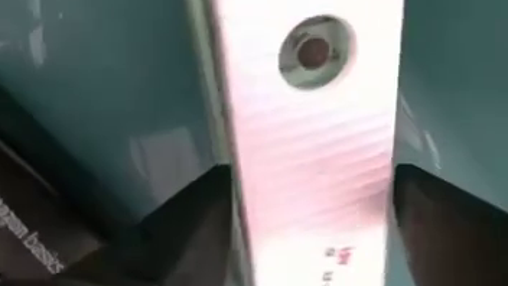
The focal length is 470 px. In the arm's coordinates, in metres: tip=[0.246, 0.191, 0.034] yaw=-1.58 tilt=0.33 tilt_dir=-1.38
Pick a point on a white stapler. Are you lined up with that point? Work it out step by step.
White stapler: pixel (308, 109)
Where the gripper would land: (311, 180)
Offset right in the picture ~ -0.007 m
Offset up in the picture ~ 0.022 m
Picture right, in the arm's axes = (cos(yaw), sin(yaw)) = (cos(-1.58), sin(-1.58)) = (-0.009, -1.000)
Picture up, in the arm's axes = (-sin(yaw), cos(yaw)) = (1.000, -0.009)
Move = offset right * picture right + offset up * picture up = -0.007 * (-0.009, -1.000) + 0.022 * (1.000, -0.009) = (0.022, 0.007) m
Goal = tip + move = (0.246, 0.191) + (0.022, 0.007) = (0.268, 0.198) m
Distance to move = sqrt(0.022**2 + 0.007**2) = 0.023 m
Lined up (within 0.02 m)? 0.023 >= 0.02, so no
